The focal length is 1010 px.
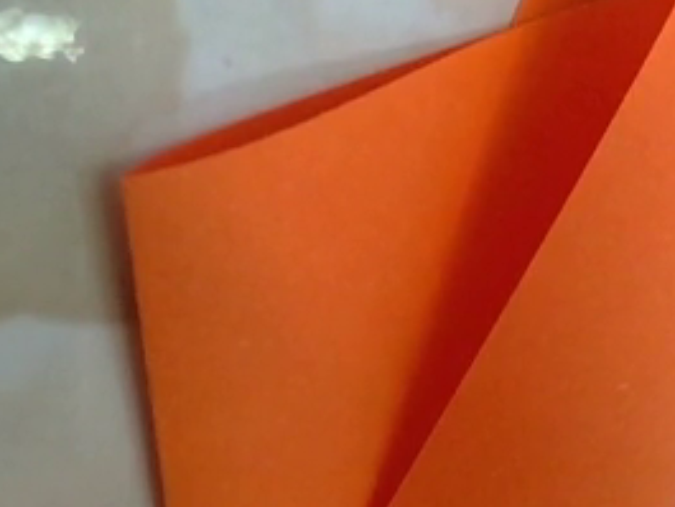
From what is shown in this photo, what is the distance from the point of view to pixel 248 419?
73 mm

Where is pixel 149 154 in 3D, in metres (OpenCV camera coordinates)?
(-0.012, -0.006, 0.064)

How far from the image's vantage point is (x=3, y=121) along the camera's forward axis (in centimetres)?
5.5

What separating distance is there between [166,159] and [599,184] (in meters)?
0.06

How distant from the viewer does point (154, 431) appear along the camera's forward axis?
69mm

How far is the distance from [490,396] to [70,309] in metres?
0.05

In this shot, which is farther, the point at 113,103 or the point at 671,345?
the point at 671,345

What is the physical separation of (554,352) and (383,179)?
3.8 centimetres

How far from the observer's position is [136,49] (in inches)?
2.41

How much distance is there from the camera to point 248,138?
6.9 centimetres

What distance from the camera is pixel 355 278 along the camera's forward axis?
0.08 meters

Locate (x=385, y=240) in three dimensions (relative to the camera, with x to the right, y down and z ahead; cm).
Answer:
(0.4, -0.1, 8.1)

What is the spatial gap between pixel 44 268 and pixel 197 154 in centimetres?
1.3

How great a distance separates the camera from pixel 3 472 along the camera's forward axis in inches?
2.37

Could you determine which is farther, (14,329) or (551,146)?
(551,146)

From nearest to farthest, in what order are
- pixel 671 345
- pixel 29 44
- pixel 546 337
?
1. pixel 29 44
2. pixel 546 337
3. pixel 671 345

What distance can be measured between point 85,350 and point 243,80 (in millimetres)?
21

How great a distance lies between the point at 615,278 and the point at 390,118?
1.85 inches

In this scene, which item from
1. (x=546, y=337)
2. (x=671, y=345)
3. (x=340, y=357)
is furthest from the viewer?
(x=671, y=345)

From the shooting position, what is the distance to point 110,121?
0.06 meters

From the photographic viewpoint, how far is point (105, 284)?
0.06m

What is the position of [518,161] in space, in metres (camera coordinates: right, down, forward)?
(0.016, -0.008, 0.094)

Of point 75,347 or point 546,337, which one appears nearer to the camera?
point 75,347
